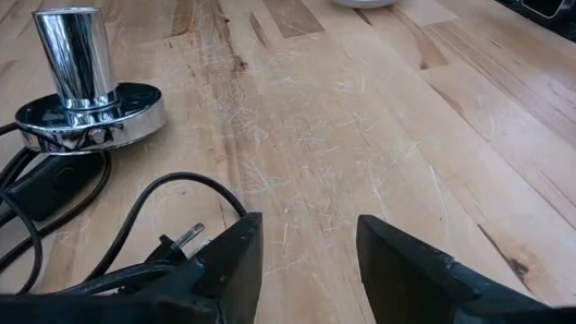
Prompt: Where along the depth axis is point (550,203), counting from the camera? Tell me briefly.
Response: Looking through the camera, point (550,203) is about 19.8 cm away.

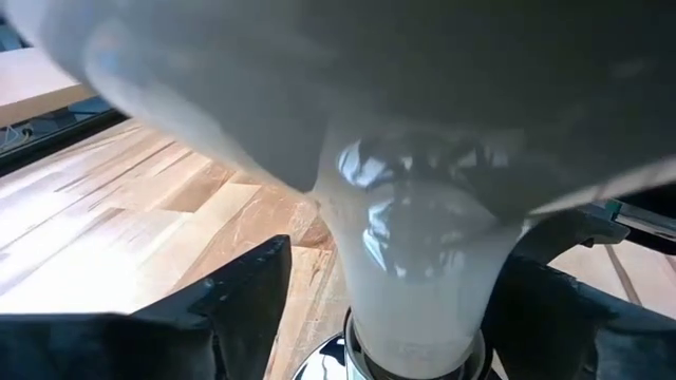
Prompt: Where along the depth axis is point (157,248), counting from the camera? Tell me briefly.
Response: Looking through the camera, point (157,248) is about 25.5 cm away.

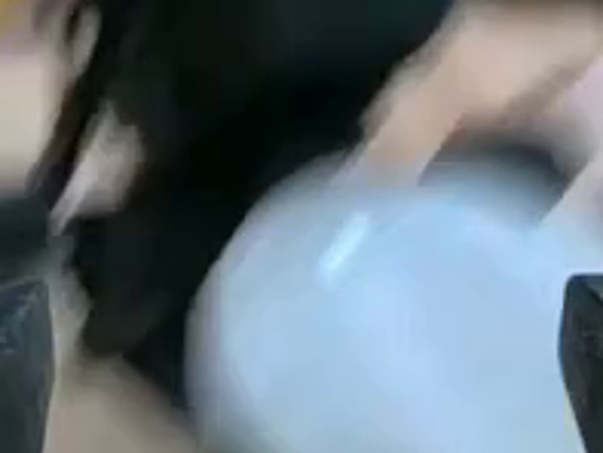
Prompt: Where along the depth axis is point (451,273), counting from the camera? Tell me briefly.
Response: Looking through the camera, point (451,273) is about 19.6 cm away.

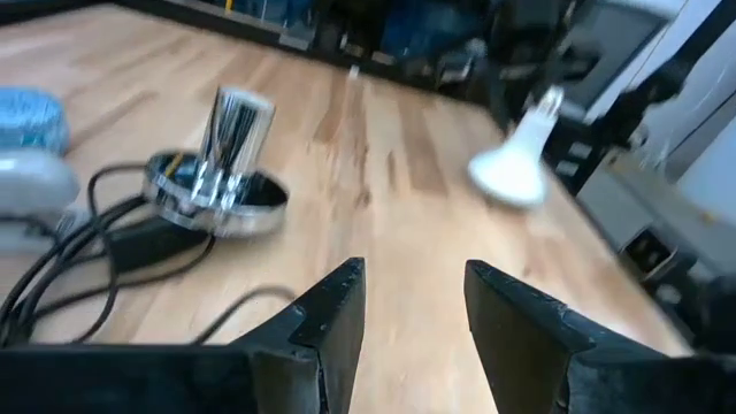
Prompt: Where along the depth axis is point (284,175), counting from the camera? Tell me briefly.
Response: Looking through the camera, point (284,175) is about 34.9 cm away.

